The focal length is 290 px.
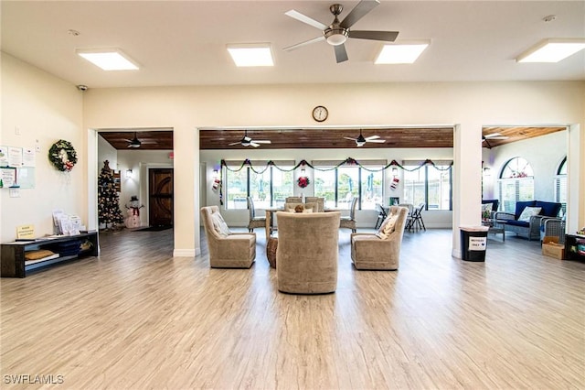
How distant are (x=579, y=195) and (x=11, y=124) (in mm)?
8903

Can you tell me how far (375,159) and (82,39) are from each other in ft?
26.5

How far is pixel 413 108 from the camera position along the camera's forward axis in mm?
4988

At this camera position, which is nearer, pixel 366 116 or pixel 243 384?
pixel 243 384

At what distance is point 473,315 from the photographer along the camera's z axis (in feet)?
8.80

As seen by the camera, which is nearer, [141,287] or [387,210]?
[141,287]

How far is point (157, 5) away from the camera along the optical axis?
9.42ft

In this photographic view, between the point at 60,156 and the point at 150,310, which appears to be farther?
the point at 60,156

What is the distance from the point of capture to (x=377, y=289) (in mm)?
3406

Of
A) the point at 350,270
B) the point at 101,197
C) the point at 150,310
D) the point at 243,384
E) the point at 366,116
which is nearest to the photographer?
the point at 243,384

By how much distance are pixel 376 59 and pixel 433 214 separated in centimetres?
700

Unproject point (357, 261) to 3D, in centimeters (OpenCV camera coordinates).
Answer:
(95, 97, 423)

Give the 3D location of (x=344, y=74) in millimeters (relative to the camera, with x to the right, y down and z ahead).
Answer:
(829, -1930, 4645)

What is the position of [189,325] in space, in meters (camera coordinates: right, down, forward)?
(-0.89, 1.12, 2.50)

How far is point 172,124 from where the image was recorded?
5188mm

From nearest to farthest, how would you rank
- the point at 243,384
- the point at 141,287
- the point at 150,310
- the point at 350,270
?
the point at 243,384 < the point at 150,310 < the point at 141,287 < the point at 350,270

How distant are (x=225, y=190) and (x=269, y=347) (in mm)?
8371

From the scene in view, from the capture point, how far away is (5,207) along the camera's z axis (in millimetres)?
3891

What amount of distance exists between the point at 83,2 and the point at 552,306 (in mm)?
5521

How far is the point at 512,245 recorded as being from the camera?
6.16m

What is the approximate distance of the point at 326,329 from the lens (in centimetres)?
241

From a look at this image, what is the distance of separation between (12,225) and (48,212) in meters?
0.58

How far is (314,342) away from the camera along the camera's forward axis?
2.20m
